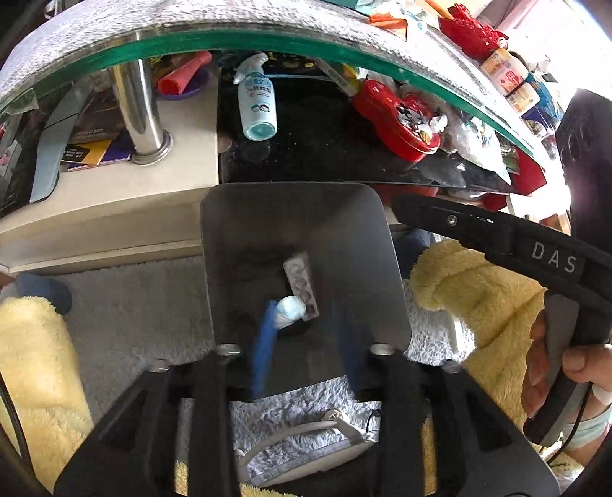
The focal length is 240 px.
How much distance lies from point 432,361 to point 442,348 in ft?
0.173

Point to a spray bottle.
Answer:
[256,103]

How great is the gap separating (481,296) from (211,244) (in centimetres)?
34.9

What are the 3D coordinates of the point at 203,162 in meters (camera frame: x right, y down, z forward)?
(-0.106, -0.086, 0.215)

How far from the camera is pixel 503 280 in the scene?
245 millimetres

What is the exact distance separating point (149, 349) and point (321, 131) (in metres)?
0.442

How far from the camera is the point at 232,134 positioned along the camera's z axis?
0.243 metres

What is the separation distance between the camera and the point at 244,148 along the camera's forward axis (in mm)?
243

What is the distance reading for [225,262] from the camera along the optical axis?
0.618 feet

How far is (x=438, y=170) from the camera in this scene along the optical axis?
1.204 feet

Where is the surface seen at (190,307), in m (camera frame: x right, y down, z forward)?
(-0.200, 0.104, 0.359)

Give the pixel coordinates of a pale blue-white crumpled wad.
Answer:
[290, 310]

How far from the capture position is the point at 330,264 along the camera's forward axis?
21.9 cm

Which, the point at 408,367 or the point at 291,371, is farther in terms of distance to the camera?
the point at 291,371

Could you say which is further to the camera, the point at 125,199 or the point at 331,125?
the point at 331,125

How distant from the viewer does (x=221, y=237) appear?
193 millimetres

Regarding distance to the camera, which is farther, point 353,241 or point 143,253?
point 143,253

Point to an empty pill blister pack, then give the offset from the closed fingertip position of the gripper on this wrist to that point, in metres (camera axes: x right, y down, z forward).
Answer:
(301, 285), offset (-0.004, -0.001, 0.073)

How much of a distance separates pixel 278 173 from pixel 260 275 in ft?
0.383

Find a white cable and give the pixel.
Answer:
(287,431)

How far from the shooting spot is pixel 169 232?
0.910ft
